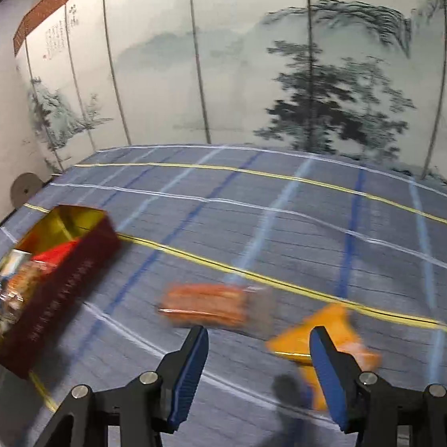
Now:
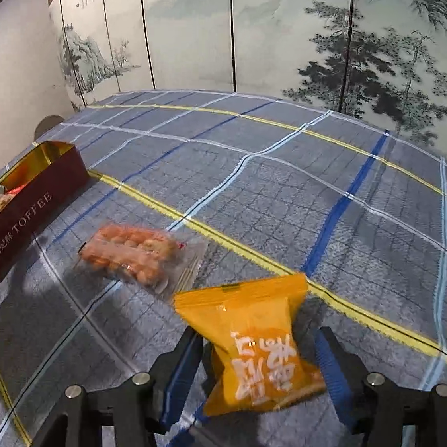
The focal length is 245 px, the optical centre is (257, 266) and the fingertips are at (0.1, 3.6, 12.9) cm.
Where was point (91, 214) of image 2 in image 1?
[145, 276]
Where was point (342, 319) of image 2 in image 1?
[373, 320]
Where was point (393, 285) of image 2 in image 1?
[399, 291]
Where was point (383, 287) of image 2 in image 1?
[393, 293]
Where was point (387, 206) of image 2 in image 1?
[380, 235]
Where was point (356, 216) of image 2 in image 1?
[361, 248]
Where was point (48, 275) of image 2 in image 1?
[123, 336]
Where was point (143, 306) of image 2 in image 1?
[237, 344]
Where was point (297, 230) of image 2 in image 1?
[326, 267]
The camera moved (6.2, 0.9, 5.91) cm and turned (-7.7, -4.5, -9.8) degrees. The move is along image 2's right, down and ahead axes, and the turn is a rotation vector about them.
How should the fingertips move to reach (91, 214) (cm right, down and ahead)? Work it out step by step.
Same point in image 1: (145, 276)
Lens distortion: too large to triangulate
Depth by eye: about 19.8 cm
Right of the camera: about -16.4 cm
Down from the camera: about -5.1 cm
Offset = (right, down, depth) - fingertips = (-16.4, -5.1, 19.8) - (0.1, 3.6, 12.9) = (-16.5, -8.7, 6.9) cm
If I closed now, would that point be between the fingertips? no
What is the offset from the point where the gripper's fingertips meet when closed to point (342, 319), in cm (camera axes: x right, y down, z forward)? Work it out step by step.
Same point in image 1: (373, 320)
Lens distortion: too large to triangulate
Depth by eye: about 13.8 cm
Right of the camera: about 5.1 cm
Down from the camera: about 3.2 cm
Offset = (right, down, depth) - fingertips = (5.1, 3.2, 13.8) - (0.1, 3.6, 12.9) = (5.0, -0.4, 0.9) cm
If I closed now, would that point be between the fingertips? maybe
